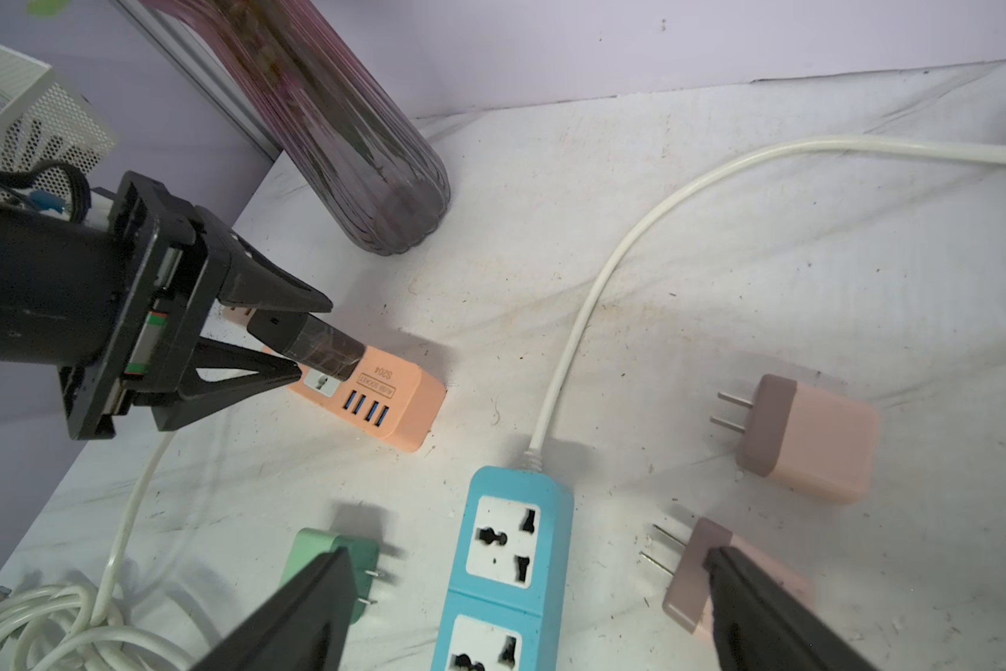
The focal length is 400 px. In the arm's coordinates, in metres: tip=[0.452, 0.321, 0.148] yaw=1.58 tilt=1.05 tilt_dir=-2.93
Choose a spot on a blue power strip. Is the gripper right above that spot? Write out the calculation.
Blue power strip: at (513, 551)
Spot straight below the gripper: (609, 592)
Offset right in the picture ≈ -0.039 m
Offset up in the picture ≈ 0.014 m
Picture right, in the arm's axes = (cos(yaw), sin(yaw)) = (cos(1.58), sin(1.58)) = (-0.009, 1.000)
Picture up, in the arm's axes = (-sin(yaw), cos(yaw)) = (-1.000, -0.009)
Move = offset right * picture right + offset up * picture up = -0.039 * (-0.009, 1.000) + 0.014 * (-1.000, -0.009) = (-0.014, -0.039) m
New position = tip + move = (0.452, 0.321) + (-0.014, -0.039) = (0.438, 0.282) m
Distance to move = sqrt((-0.014)^2 + (-0.039)^2) = 0.041 m
Lined up (within 0.02 m)? 0.041 >= 0.02, so no
